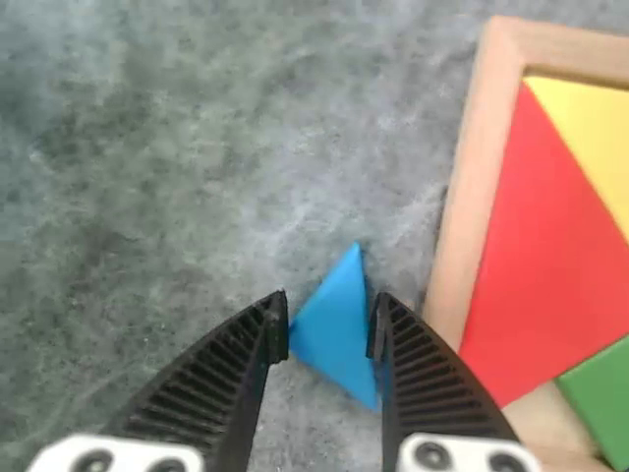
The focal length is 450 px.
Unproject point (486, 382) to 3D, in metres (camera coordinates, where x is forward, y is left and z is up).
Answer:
(0.132, -0.052, -0.044)

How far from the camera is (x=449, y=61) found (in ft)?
0.41

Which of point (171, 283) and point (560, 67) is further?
point (171, 283)

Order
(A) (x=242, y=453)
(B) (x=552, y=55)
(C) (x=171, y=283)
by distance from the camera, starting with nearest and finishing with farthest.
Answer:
(A) (x=242, y=453) < (B) (x=552, y=55) < (C) (x=171, y=283)

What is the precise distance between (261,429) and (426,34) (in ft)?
0.43

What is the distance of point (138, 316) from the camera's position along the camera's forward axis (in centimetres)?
14.3

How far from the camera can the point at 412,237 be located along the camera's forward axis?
13.4 cm

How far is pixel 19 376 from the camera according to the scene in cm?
14.9

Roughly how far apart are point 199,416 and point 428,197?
0.09 meters

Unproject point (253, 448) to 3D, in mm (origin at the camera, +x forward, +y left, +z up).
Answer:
(147, 19, -71)

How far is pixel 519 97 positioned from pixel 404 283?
61mm

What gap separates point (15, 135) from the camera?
0.14 metres

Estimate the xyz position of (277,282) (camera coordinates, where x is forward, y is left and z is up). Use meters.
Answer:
(0.138, 0.010, -0.016)

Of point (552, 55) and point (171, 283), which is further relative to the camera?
point (171, 283)

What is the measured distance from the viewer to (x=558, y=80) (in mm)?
121

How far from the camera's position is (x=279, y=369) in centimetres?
14.3

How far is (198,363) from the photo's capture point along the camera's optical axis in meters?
0.10

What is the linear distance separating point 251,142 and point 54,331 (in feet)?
0.29

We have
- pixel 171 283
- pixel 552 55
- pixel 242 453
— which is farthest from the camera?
pixel 171 283

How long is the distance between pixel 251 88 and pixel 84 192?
0.202ft

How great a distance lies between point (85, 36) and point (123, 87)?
0.062ft

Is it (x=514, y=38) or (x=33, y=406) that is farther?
(x=33, y=406)

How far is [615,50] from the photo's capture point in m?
0.12
